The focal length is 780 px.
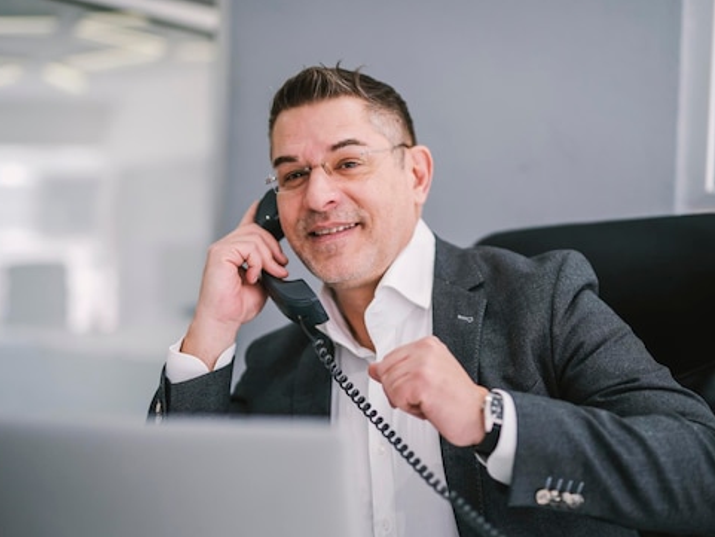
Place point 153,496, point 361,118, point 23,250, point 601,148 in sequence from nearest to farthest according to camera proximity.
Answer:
point 153,496 → point 361,118 → point 601,148 → point 23,250

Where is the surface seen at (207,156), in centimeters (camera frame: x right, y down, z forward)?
(-67, -49, 346)

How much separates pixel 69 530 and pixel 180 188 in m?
2.98

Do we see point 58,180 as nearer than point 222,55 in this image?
No

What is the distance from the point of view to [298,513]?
0.54 metres

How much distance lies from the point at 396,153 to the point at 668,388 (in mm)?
611

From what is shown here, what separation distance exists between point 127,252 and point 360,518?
10.2ft

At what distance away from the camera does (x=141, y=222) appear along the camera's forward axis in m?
3.47

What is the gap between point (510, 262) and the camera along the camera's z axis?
1.28m

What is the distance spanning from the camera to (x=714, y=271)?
45.6 inches

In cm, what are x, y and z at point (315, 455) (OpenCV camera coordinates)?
(-3, 13, 53)

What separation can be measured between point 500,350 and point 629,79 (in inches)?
30.4

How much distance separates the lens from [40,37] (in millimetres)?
3163

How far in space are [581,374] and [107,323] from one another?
273 cm

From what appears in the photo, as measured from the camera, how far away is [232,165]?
203 cm

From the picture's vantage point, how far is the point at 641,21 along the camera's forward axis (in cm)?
163

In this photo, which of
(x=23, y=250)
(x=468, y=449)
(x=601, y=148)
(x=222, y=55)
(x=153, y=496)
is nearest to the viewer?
(x=153, y=496)

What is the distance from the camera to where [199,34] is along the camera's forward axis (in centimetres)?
332

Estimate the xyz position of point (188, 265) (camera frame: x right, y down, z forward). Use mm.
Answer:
(-750, -13, 3442)

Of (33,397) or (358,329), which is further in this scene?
(33,397)

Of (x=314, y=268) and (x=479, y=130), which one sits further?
(x=479, y=130)

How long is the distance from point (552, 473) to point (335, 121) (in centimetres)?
69

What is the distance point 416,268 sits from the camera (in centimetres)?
135
